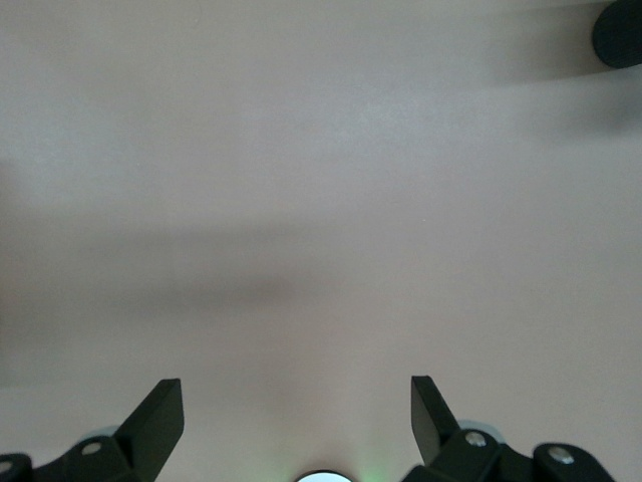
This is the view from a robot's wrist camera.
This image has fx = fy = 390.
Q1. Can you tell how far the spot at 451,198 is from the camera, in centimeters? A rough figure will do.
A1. Roughly 61 cm from the viewpoint.

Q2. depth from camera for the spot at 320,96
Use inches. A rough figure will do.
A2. 23 in.

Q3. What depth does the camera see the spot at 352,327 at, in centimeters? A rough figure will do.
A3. Roughly 66 cm from the viewpoint.

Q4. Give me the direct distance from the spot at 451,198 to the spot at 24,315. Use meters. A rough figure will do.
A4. About 0.74 m apart.

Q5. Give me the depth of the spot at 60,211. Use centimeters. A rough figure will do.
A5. It's 62 cm away.

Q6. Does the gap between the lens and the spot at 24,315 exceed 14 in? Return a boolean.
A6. true

